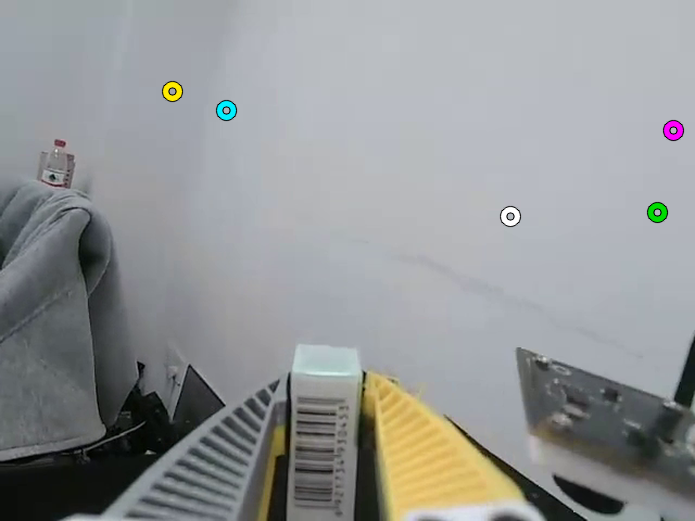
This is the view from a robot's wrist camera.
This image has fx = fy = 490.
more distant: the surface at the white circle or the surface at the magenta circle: surface at the white circle
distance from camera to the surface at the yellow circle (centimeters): 138
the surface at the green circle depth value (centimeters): 54
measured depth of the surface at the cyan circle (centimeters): 118
